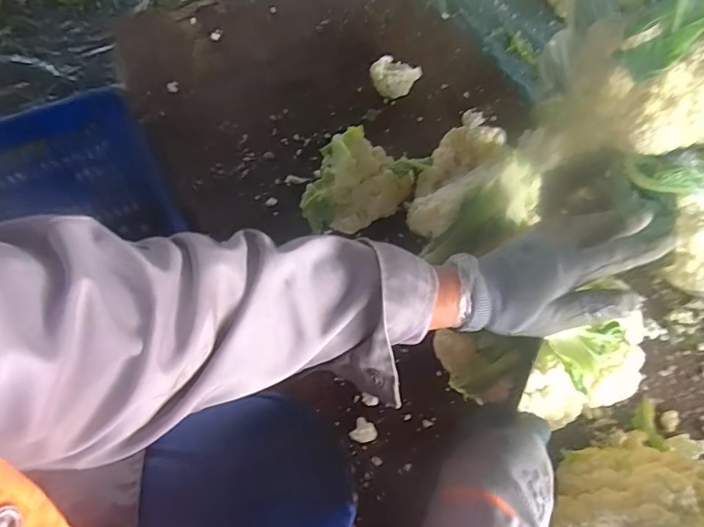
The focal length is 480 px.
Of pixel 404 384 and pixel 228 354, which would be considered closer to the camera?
pixel 228 354

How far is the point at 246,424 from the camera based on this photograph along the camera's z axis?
0.395 meters

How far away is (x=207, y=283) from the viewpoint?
0.282 metres

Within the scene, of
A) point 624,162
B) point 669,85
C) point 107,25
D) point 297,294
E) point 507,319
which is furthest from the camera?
point 107,25

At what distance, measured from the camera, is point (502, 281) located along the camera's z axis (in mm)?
395

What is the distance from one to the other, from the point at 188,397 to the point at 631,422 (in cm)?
45.6

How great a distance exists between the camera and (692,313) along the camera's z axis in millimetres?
562

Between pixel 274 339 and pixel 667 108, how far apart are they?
16.27 inches

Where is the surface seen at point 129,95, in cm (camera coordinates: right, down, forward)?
(-33.9, -25.6, 73.1)

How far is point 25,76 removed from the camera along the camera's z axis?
43.35 inches

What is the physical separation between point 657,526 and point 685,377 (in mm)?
237

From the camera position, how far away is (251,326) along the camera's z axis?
30.3 centimetres

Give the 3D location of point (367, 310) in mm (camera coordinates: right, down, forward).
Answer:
(11, 34, 348)

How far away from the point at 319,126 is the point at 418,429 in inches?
16.41

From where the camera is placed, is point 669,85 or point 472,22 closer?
point 669,85

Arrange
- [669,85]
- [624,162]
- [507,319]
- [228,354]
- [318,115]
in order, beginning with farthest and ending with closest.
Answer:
[318,115]
[624,162]
[669,85]
[507,319]
[228,354]

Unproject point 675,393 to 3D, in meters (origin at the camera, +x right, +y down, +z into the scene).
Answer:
(0.356, 0.143, 0.527)

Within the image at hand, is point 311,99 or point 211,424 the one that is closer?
point 211,424

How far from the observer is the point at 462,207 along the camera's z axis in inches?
19.48

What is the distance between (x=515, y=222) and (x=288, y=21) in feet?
1.638

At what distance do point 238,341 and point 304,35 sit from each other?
607 mm

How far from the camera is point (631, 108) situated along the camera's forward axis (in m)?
0.463

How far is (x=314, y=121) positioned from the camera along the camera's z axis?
67.1 cm
